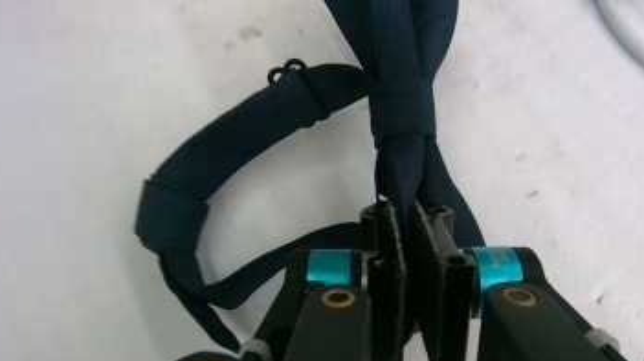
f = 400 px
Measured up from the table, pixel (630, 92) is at 0.0 centimeters.
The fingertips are 2.5 centimeters off the table.
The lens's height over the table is 13.3 centimeters.
